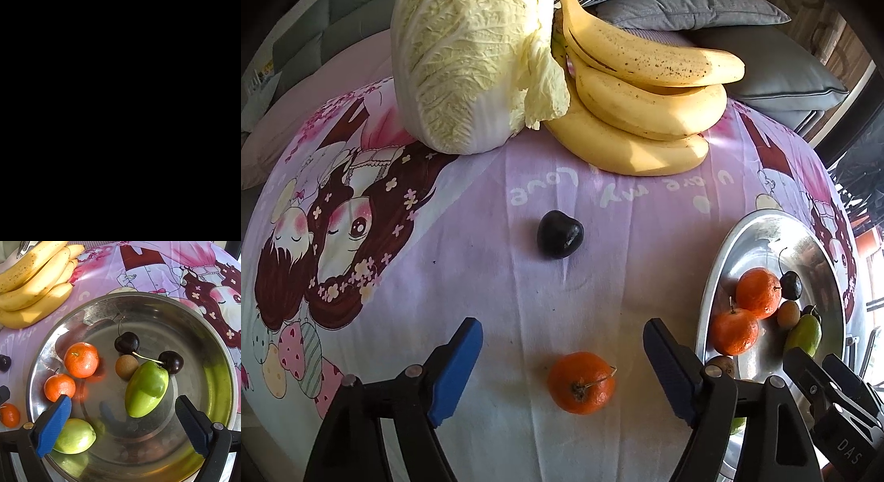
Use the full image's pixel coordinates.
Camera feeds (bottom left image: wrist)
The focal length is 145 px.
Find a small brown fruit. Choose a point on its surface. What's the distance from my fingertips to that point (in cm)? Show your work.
Where the fingertips would meet: pixel (123, 395), depth ~ 12.9 cm
Small brown fruit: pixel (126, 367), depth ~ 14.9 cm
Ahead = object depth - fingertip depth = 14.9 - 12.9 = 2.0 cm
Right of the fingertips ~ 0.4 cm
Down from the fingertips ~ -2.4 cm
Distance = sqrt(ahead**2 + right**2 + down**2) = sqrt(2.0**2 + 0.4**2 + (-2.4)**2) = 3.1 cm
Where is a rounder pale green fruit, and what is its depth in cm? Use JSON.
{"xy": [75, 434], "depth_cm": 12.1}
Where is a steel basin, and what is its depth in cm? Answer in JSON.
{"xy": [220, 358], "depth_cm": 12.7}
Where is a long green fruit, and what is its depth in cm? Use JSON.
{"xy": [147, 388], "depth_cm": 12.5}
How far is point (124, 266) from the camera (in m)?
0.24
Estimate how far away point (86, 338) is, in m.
0.19
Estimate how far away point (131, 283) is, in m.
0.21
